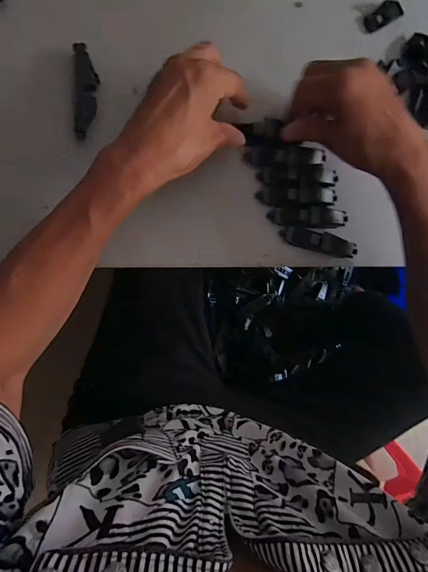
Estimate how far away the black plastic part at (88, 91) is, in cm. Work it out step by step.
Endpoints: (83, 42), (83, 140)
Actual size ≈ 9.1 cm
Apparent size = 140 - 42 = 98 px
Focal length ≈ 320 px
Distance from the camera = focal length · actual size / apparent size = 320 · 9.1 / 98 = 29.7 cm
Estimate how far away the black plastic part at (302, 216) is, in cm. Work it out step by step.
Endpoints: (266, 217), (347, 217)
Actual size ≈ 8.3 cm
Apparent size = 347 - 266 = 81 px
Distance from the camera = focal length · actual size / apparent size = 320 · 8.3 / 81 = 32.8 cm
